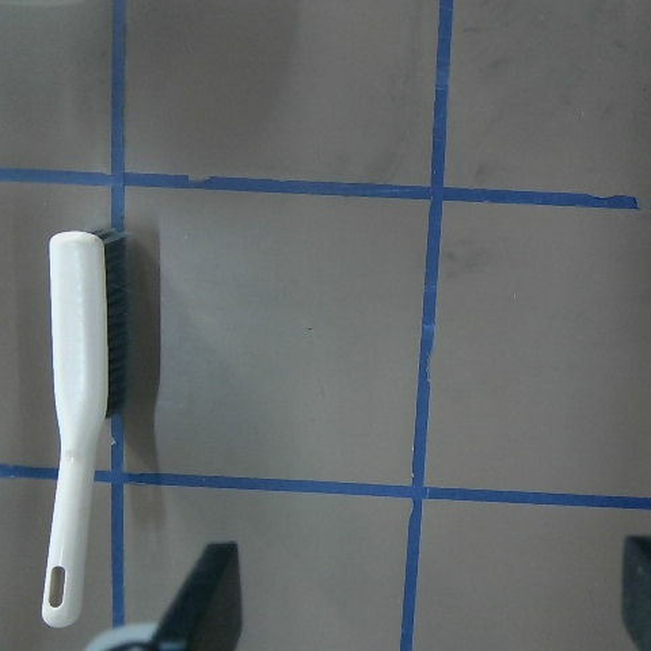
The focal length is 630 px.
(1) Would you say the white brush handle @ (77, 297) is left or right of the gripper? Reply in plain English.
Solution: Aligning the TCP with the white brush handle @ (77, 297) requires a shift to the left.
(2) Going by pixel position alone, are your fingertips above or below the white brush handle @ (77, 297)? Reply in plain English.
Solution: In the photo, the fingertips are below the white brush handle @ (77, 297).
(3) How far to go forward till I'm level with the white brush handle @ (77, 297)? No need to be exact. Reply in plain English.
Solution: Only counting the approach direction, the white brush handle @ (77, 297) is forward of the fingertip plane by 11 inches.
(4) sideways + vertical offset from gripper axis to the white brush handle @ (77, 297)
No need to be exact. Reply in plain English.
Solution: To line the gripper up with the white brush handle @ (77, 297) in its own frame, it should move 9 inches left and 2 inches up.
